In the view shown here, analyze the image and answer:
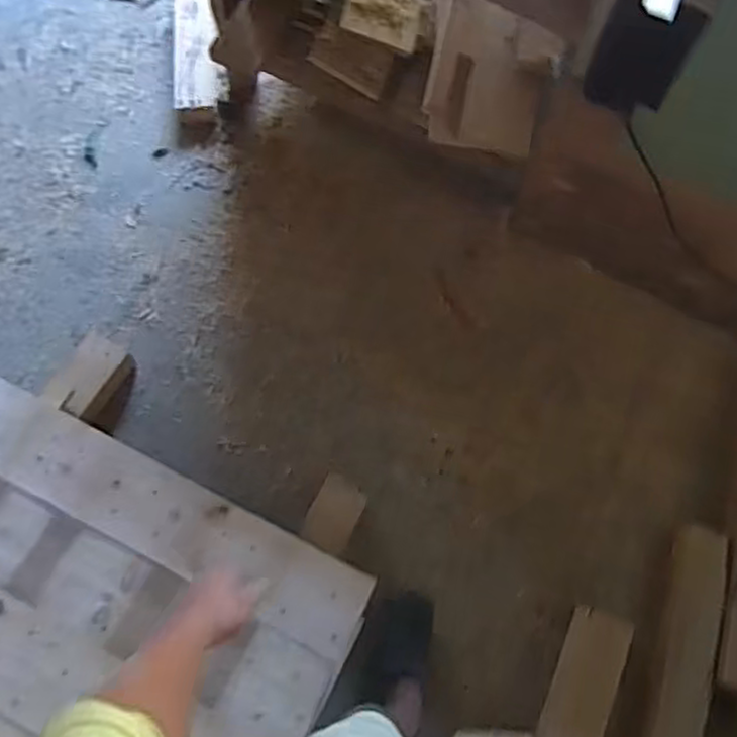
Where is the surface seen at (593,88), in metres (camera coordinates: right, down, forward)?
(0.373, -0.464, 1.098)

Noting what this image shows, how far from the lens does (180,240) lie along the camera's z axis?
5.307 ft

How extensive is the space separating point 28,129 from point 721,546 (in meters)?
1.791

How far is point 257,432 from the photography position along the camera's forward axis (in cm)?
149.7

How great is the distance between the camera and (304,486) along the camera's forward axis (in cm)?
146.4

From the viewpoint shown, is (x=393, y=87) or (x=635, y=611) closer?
(x=635, y=611)

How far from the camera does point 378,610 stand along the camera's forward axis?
131.6cm

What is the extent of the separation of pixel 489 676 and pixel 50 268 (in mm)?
1222

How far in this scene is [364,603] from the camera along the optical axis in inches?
51.12

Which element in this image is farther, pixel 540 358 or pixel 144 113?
pixel 144 113

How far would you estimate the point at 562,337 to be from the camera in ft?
4.795

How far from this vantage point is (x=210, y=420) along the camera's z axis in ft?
4.945

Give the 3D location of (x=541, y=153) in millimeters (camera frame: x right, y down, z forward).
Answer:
(345, -426, 1339)

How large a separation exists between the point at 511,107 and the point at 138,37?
3.554 feet

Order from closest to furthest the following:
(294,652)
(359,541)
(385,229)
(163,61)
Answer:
(294,652) → (359,541) → (385,229) → (163,61)

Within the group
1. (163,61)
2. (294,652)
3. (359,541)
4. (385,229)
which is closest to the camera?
(294,652)

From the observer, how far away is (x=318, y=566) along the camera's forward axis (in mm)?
1298

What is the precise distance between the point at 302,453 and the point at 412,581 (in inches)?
12.67

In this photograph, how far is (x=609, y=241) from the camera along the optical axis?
1.386 metres

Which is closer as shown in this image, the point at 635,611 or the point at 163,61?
the point at 635,611

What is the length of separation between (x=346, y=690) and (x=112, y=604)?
411 millimetres

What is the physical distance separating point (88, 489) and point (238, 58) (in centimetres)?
88.1

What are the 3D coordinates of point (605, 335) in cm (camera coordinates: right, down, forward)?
(49.9, -7.4, 145.7)
